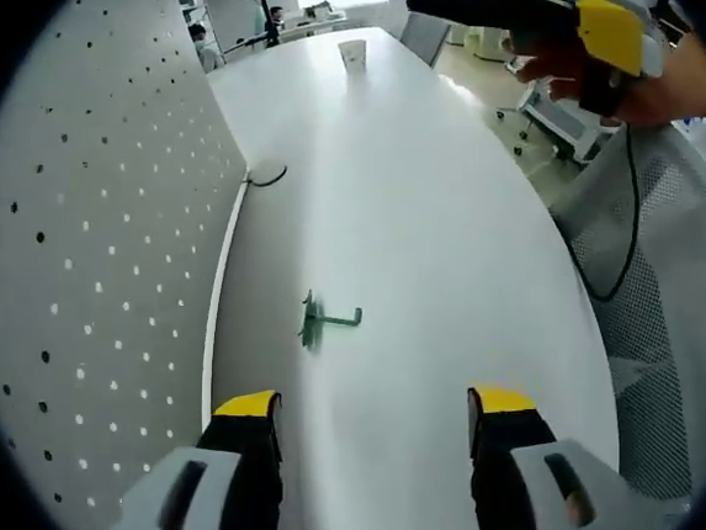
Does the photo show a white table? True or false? true
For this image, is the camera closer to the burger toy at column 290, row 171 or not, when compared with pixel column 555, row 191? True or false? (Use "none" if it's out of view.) none
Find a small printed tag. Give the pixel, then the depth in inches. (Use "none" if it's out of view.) none
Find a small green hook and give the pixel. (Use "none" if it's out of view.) column 309, row 322
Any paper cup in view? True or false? true
